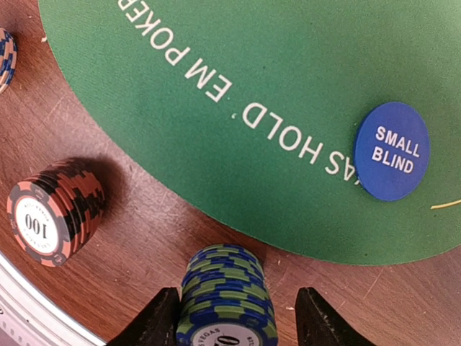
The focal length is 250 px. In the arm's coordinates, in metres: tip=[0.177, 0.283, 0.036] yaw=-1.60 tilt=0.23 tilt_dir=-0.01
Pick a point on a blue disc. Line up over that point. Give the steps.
Blue disc: at (392, 144)
Spot straight below the gripper: (238, 302)
Gap right in the picture ≈ 0.075 m
Gap up in the picture ≈ 0.063 m
Picture right, in the arm's axes = (cos(yaw), sin(yaw)) = (cos(-1.60), sin(-1.60)) = (-0.029, -1.000)
Picture up, in the arm's axes = (-sin(yaw), cos(yaw)) = (1.000, -0.029)
Move = gap right · picture right + gap up · picture up = 0.075 · (-0.029, -1.000) + 0.063 · (1.000, -0.029) = (0.061, -0.077) m
Goal = tip + move = (0.177, 0.283) + (0.061, -0.077) = (0.238, 0.206) m
Distance to move = √(0.061² + (-0.077)²) = 0.098 m
Lined up before moving (within 0.02 m)? 0.098 ≥ 0.02, so no
